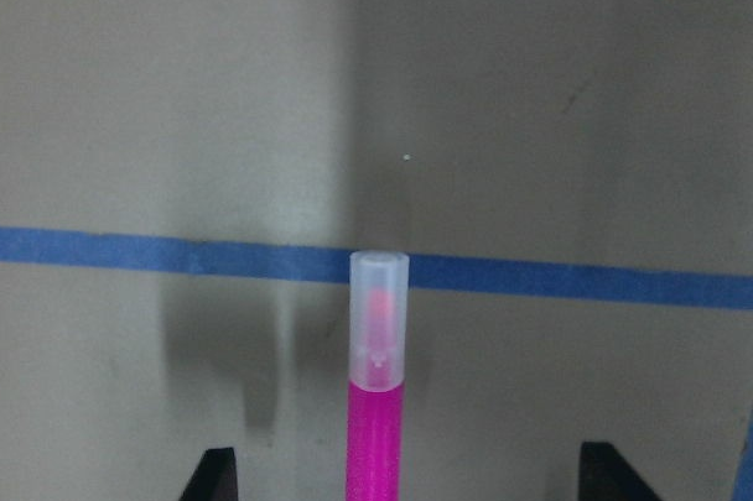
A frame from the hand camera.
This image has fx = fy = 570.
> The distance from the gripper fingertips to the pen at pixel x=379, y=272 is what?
The pen at pixel x=379, y=272 is 0.053 m away.
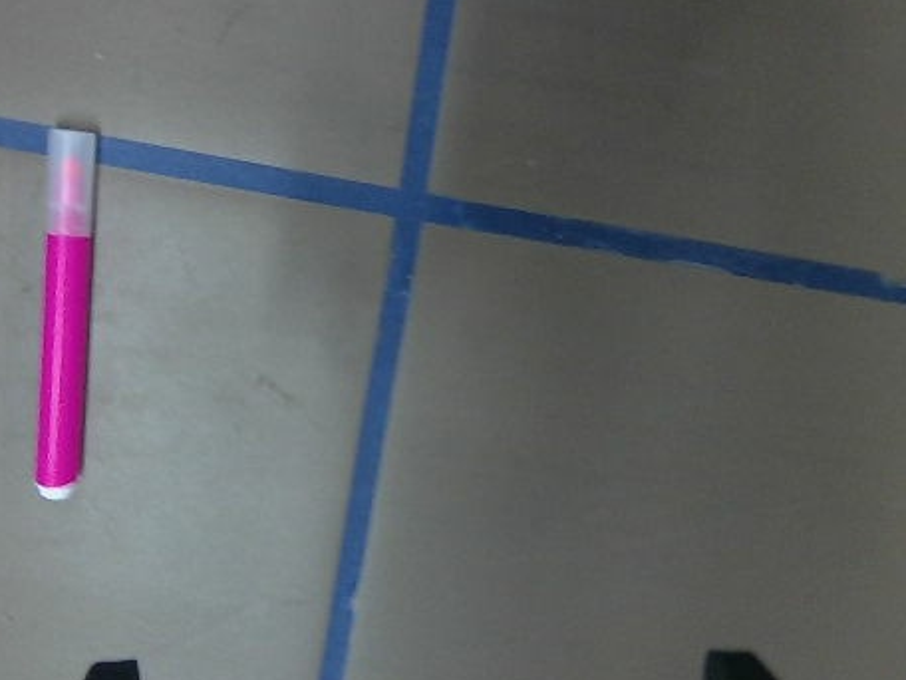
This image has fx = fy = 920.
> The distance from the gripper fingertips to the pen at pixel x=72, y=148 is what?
The pen at pixel x=72, y=148 is 0.227 m away.
